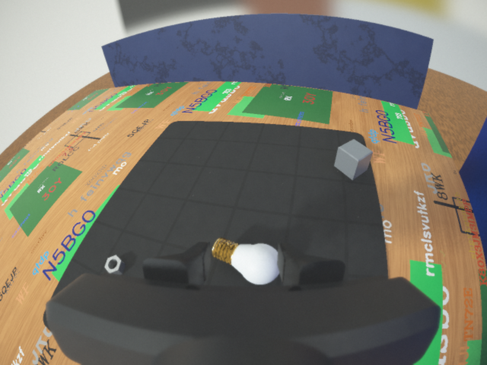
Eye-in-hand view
lateral and vertical gripper move to the bulb (meters) ... 0.003 to the right, 0.013 down
the nut from gripper fingertips (meters) ... 0.133
the point at [307, 238] left or right of hand ... right
the block horizontal offset from tool tip (meters) ... 0.108 to the right
L/R of the point at [0, 226] w.r.t. gripper ... left
